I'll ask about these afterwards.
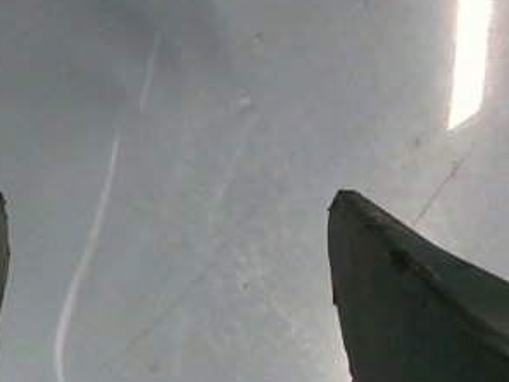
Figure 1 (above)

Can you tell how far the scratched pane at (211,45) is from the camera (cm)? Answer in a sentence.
It's about 15.3 centimetres away.
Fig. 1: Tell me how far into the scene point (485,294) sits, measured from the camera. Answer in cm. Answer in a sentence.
That's 9.7 centimetres.
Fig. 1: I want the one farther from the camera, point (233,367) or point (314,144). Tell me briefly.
Looks like point (233,367).
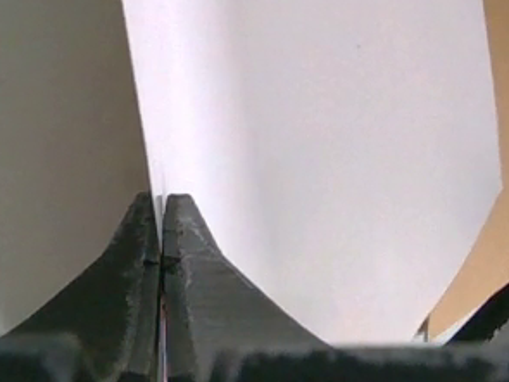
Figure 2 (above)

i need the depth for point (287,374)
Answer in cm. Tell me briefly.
Somewhere near 3.4 centimetres.
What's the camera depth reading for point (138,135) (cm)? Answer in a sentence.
That's 26.5 centimetres.
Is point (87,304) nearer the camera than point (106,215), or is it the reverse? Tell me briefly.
Should be point (87,304).
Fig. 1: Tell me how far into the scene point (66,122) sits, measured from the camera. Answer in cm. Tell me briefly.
14.7 centimetres from the camera.
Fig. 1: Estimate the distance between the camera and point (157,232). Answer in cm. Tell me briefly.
Close to 17.2 centimetres.
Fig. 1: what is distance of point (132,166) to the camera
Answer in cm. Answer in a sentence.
Point (132,166) sits about 16.0 centimetres away.
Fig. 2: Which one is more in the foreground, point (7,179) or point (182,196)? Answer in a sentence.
Point (182,196) is closest.
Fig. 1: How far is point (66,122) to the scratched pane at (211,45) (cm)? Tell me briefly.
Estimated: 3.4 centimetres.
